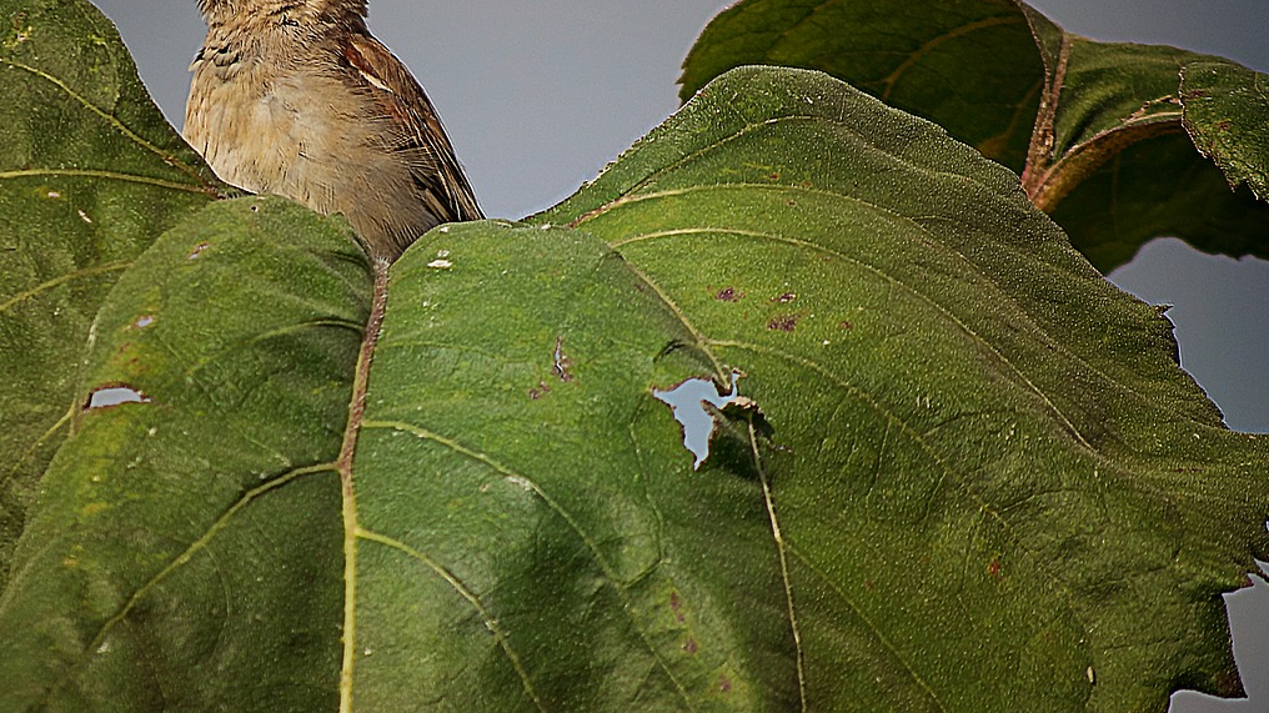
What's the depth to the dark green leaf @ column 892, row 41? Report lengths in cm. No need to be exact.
approx. 46cm
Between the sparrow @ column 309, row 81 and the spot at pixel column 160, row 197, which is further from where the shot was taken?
the sparrow @ column 309, row 81
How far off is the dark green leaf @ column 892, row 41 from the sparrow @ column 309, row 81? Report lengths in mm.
approx. 130mm
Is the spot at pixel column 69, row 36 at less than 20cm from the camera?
no
